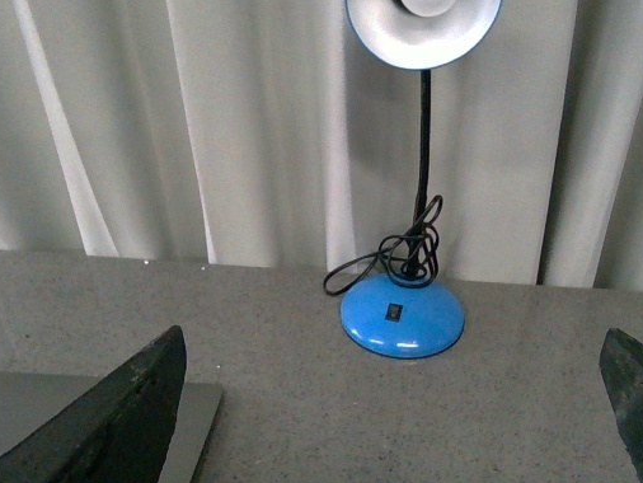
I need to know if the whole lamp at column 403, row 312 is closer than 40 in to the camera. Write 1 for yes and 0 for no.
1
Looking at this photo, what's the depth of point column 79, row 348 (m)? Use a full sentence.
The distance from the camera to point column 79, row 348 is 0.542 m.
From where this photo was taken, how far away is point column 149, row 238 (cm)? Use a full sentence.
Measured from the camera, point column 149, row 238 is 69.0 cm away.
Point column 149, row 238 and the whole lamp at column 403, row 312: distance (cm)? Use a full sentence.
In the real scene, point column 149, row 238 and the whole lamp at column 403, row 312 are separated by 36.2 cm, point to point.
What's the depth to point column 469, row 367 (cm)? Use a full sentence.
Seen from the camera, point column 469, row 367 lies at a depth of 50.4 cm.
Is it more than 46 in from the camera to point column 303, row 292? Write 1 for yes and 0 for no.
0
